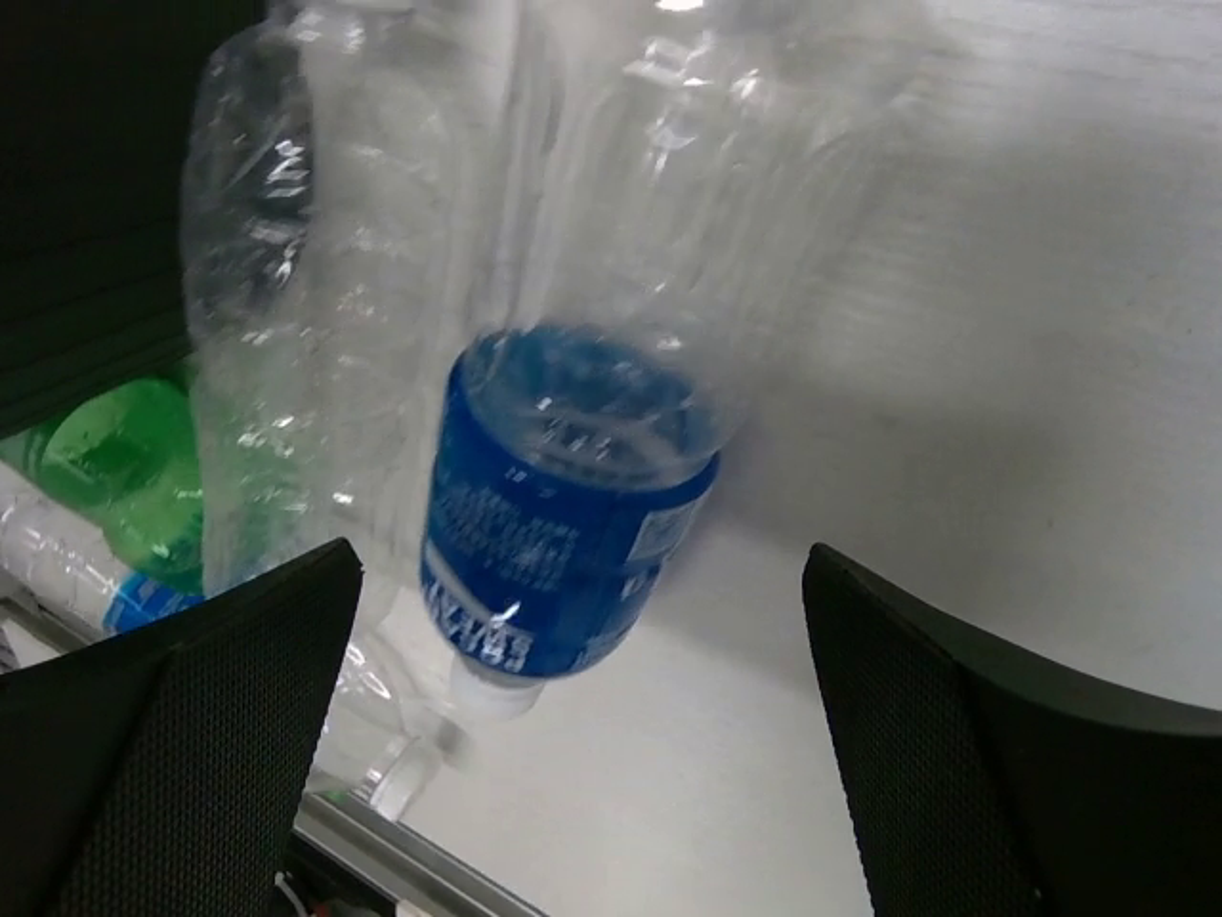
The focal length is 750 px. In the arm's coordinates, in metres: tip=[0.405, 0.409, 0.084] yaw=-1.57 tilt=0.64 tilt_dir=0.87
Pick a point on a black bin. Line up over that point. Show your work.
Black bin: pixel (94, 172)
Where the gripper would land: (605, 529)
Gap right in the image ≈ -0.123 m
Gap up in the image ≈ 0.065 m
Image right, in the arm's axes = (cos(yaw), sin(yaw)) = (cos(-1.57), sin(-1.57)) = (0.001, -1.000)
Image up, in the arm's axes = (-sin(yaw), cos(yaw)) = (1.000, 0.001)
Move = gap right * image right + gap up * image up = -0.123 * (0.001, -1.000) + 0.065 * (1.000, 0.001) = (0.065, 0.123) m
Target = tip + move = (0.405, 0.409) + (0.065, 0.123) = (0.470, 0.532) m
Length of the move = sqrt(0.065^2 + 0.123^2) = 0.139 m
Lined up before moving (within 0.02 m)? 0.139 >= 0.02, so no
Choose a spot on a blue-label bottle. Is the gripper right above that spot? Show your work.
Blue-label bottle: pixel (575, 501)
Where the gripper would land: (605, 529)
Gap right in the image ≈ -0.006 m
Gap up in the image ≈ 0.006 m
Image right, in the arm's axes = (cos(yaw), sin(yaw)) = (cos(-1.57), sin(-1.57)) = (0.001, -1.000)
Image up, in the arm's axes = (-sin(yaw), cos(yaw)) = (1.000, 0.001)
Move = gap right * image right + gap up * image up = -0.006 * (0.001, -1.000) + 0.006 * (1.000, 0.001) = (0.006, 0.006) m
Target = tip + move = (0.405, 0.409) + (0.006, 0.006) = (0.411, 0.415) m
Length of the move = sqrt(0.006^2 + 0.006^2) = 0.008 m
Lined up (within 0.02 m)? 0.008 < 0.02, so yes
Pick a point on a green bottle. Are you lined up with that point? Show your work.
Green bottle: pixel (117, 470)
Where the gripper would land: (605, 529)
Gap right in the image ≈ -0.205 m
Gap up in the image ≈ -0.043 m, after correcting for the viewing angle (in raw pixels, the point is above the landing spot)
Image right, in the arm's axes = (cos(yaw), sin(yaw)) = (cos(-1.57), sin(-1.57)) = (0.001, -1.000)
Image up, in the arm's axes = (-sin(yaw), cos(yaw)) = (1.000, 0.001)
Move = gap right * image right + gap up * image up = -0.205 * (0.001, -1.000) + (-0.043) * (1.000, 0.001) = (-0.043, 0.205) m
Target = tip + move = (0.405, 0.409) + (-0.043, 0.205) = (0.362, 0.614) m
Length of the move = sqrt((-0.043)^2 + 0.205^2) = 0.209 m
Lined up (within 0.02 m)? 0.209 >= 0.02, so no
